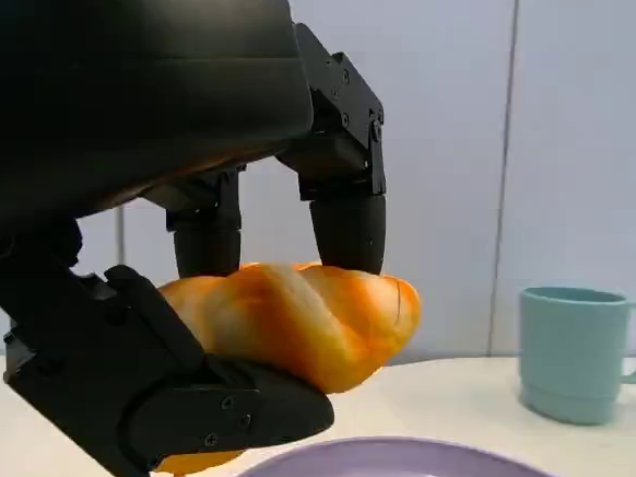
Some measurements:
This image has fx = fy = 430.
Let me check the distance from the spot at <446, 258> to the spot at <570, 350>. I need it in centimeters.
15.4
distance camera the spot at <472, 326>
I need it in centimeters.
45.2
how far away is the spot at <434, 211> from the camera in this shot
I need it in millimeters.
433
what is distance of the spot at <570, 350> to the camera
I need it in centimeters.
30.9
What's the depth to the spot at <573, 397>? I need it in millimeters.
312
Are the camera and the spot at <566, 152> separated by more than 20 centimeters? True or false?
True
